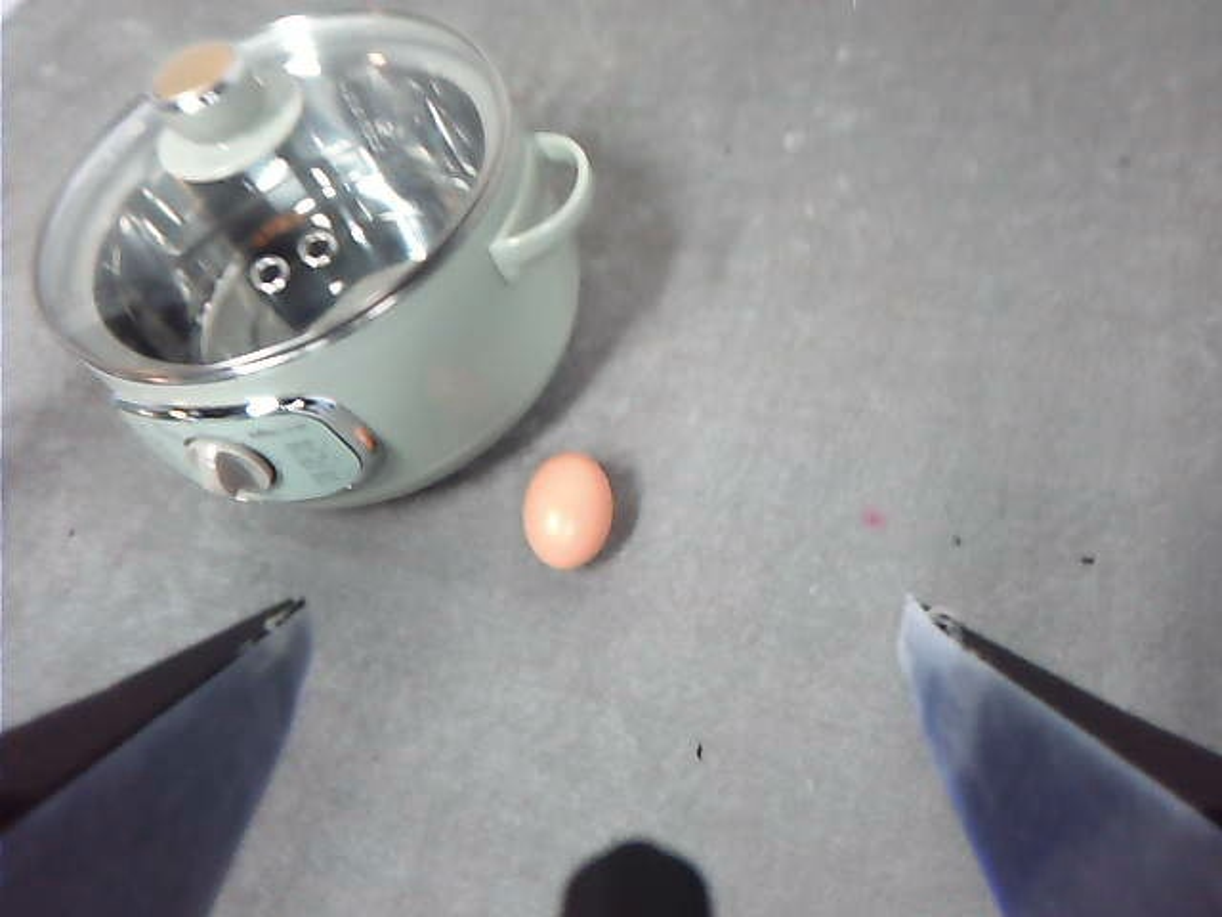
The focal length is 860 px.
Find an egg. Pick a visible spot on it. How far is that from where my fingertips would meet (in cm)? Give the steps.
Where the fingertips would meet: at (625, 621), depth ~ 13.4 cm
Egg: at (569, 501), depth ~ 39.8 cm
Ahead = object depth - fingertip depth = 39.8 - 13.4 = 26.4 cm
Right of the fingertips ~ -2.6 cm
Down from the fingertips ~ -0.5 cm
Straight-line distance = sqrt(ahead**2 + right**2 + down**2) = sqrt(26.4**2 + (-2.6)**2 + (-0.5)**2) = 26.5 cm
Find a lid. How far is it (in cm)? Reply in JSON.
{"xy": [298, 163], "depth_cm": 46.3}
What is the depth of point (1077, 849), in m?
0.095
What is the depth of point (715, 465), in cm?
43.2
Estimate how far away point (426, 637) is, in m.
0.420
